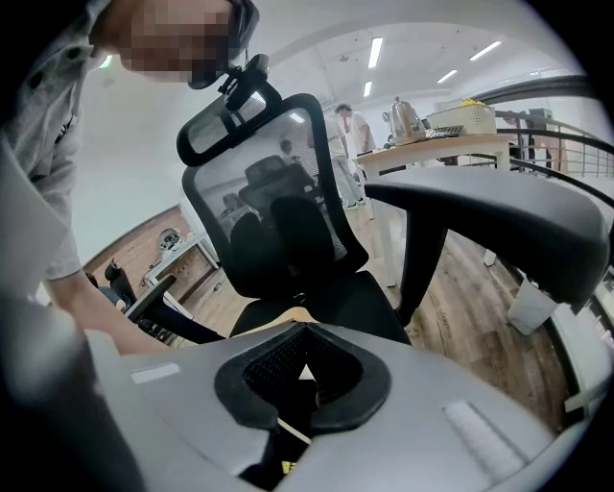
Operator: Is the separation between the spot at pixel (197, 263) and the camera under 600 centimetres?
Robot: yes
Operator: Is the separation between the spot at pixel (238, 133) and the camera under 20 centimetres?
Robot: no
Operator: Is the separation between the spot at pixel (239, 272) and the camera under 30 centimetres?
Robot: no
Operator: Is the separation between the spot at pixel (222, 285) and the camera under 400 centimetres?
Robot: yes
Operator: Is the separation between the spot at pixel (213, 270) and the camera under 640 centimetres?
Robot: yes
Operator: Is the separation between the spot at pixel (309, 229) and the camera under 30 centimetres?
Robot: no
